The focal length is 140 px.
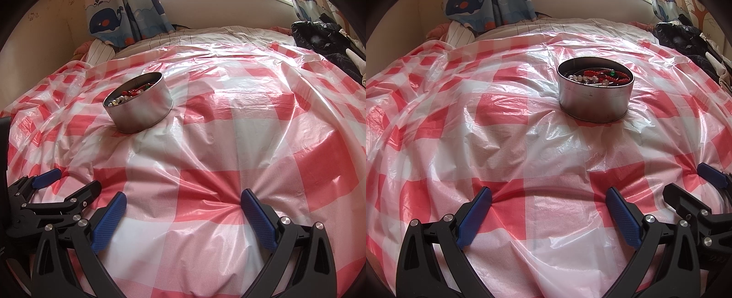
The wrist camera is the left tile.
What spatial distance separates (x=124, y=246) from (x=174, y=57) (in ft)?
1.545

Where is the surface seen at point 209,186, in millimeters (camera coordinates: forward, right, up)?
(114, 21, -27)

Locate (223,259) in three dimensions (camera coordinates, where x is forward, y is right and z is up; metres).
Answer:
(0.073, 0.026, -0.070)

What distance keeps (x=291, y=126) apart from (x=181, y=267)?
16.5 cm

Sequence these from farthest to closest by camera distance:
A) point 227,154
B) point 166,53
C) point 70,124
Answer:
point 166,53
point 70,124
point 227,154

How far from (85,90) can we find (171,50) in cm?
32.8

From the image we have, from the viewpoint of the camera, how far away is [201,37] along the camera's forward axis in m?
0.501

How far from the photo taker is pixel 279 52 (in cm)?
32.6

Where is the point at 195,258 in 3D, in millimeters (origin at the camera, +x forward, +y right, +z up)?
(77, 8, -71)

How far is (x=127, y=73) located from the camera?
1.047 ft

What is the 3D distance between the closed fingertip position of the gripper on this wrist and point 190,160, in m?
0.032

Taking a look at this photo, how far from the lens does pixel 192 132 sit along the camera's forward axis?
0.480ft

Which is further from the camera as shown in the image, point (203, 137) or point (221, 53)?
point (221, 53)

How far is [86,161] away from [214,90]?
19.9 centimetres

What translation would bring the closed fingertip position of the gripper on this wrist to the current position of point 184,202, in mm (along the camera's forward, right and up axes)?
(-20, 0, -2)

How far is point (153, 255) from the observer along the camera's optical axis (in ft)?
0.268

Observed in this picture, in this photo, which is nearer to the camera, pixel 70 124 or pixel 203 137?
pixel 203 137

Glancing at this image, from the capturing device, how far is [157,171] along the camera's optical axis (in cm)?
13.1

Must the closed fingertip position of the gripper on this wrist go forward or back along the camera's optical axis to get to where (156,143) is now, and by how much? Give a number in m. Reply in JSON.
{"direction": "forward", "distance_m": 0.020}

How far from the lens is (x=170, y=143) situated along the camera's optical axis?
145mm

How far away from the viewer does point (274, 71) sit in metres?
0.192

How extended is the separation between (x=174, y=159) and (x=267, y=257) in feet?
0.382

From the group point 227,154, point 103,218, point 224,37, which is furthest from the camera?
point 224,37

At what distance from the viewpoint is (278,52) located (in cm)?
33.0

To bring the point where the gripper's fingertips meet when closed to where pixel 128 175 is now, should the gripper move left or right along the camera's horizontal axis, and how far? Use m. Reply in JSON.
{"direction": "left", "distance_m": 0.056}

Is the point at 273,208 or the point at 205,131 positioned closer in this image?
the point at 273,208

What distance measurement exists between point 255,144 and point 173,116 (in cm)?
10.0
